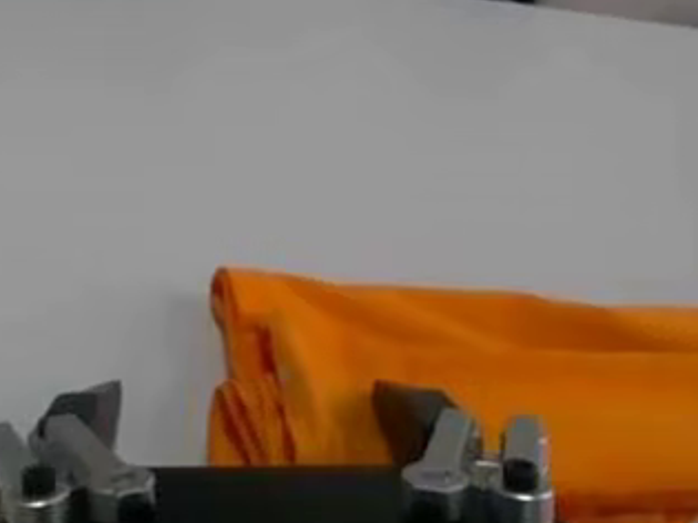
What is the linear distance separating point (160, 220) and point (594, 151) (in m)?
0.282

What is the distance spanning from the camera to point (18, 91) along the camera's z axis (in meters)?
0.351

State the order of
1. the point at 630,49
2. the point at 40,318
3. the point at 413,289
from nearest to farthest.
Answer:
the point at 40,318 → the point at 413,289 → the point at 630,49

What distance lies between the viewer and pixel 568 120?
494mm

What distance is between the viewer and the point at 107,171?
31.9 cm

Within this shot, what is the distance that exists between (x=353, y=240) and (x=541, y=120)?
21.0 centimetres

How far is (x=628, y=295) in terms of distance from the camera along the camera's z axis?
1.151 ft

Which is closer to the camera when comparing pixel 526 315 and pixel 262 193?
pixel 526 315

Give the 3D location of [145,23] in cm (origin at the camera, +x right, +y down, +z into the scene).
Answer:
(-13.3, -15.5, 45.6)

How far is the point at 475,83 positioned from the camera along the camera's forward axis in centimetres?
50.9

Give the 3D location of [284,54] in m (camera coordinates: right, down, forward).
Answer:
(-0.043, -0.134, 0.470)

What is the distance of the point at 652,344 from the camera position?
31.4cm

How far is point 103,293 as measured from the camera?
0.259 metres

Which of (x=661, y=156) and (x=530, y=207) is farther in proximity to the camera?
(x=661, y=156)

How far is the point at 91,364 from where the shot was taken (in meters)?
0.232

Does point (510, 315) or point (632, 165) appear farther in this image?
point (632, 165)

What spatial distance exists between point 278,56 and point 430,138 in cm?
11.6

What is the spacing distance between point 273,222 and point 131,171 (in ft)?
0.230

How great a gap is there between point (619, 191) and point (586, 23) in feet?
0.988

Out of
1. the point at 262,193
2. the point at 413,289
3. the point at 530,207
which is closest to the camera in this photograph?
the point at 413,289

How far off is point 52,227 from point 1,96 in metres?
0.110

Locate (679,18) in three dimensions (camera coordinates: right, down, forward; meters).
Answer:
(0.937, -0.705, 2.281)

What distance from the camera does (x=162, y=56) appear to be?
1.393 ft
